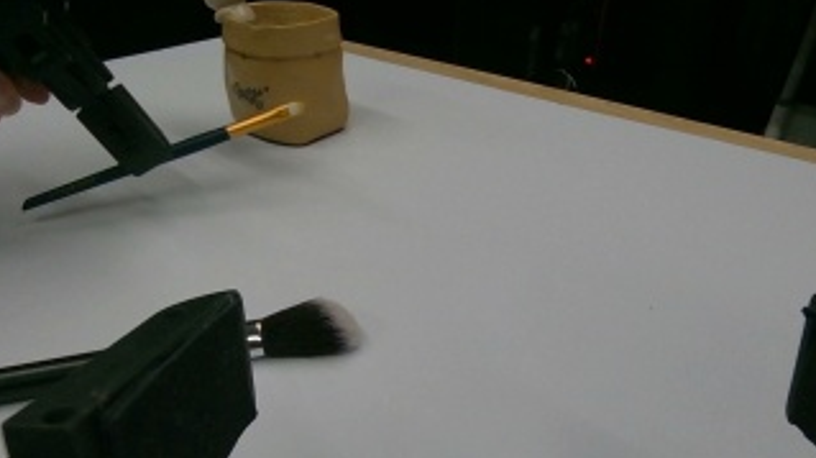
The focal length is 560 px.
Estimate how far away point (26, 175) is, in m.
0.329
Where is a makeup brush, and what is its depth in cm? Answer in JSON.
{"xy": [310, 331], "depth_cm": 21.0}
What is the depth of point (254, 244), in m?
0.277
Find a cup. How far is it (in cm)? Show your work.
Pixel: (285, 44)
Endpoints: (225, 76), (340, 70)
Apparent size = sqrt((340 - 225)^2 + (76 - 70)^2) = 115 px
Actual size ≈ 7.5 cm
Depth = focal length * actual size / apparent size = 560 * 7.5 / 115 = 36.5 cm
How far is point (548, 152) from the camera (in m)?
0.381
